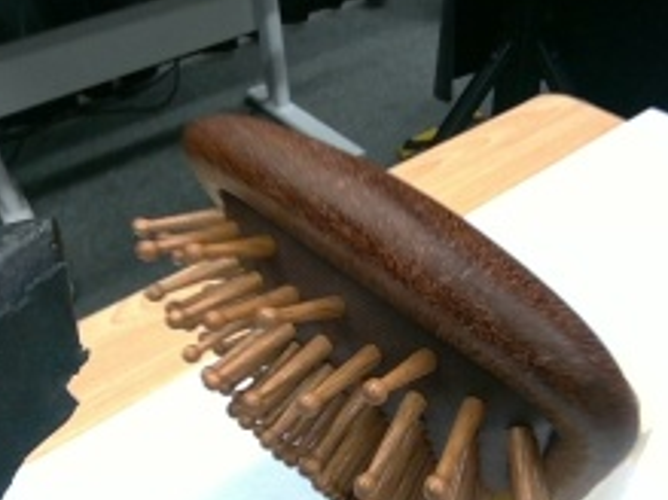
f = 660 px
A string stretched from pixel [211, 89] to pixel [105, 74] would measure 1.6ft.
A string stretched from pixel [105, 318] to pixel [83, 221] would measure 4.1ft.
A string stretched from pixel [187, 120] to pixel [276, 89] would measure 1.0ft.
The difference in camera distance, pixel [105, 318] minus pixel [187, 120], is -5.0ft.
